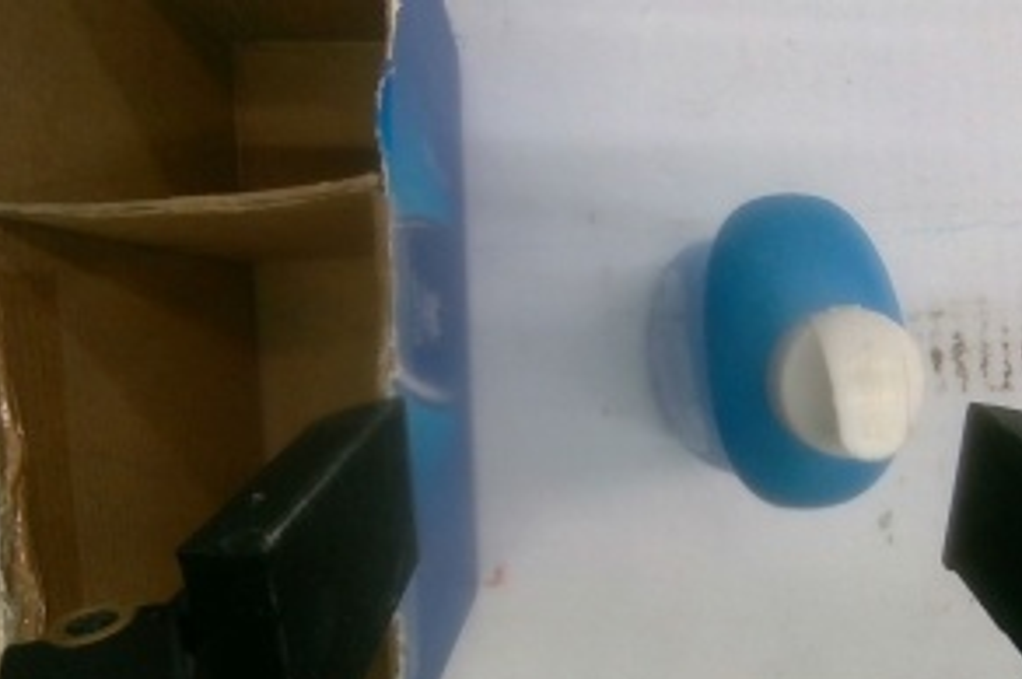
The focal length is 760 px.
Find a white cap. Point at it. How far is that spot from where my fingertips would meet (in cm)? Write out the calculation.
Where the fingertips would meet: pixel (678, 464), depth: about 11.2 cm
White cap: pixel (848, 362), depth: about 16.0 cm
Forward = object depth - fingertip depth = 16.0 - 11.2 = 4.8 cm
Right of the fingertips: about 4.1 cm
Down from the fingertips: about -1.9 cm
Total distance = sqrt(forward^2 + right^2 + down^2) = sqrt(4.8^2 + 4.1^2 + (-1.9)^2) = 6.6 cm
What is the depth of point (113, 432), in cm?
22.6
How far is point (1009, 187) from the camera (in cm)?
35.5
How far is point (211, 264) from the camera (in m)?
0.29
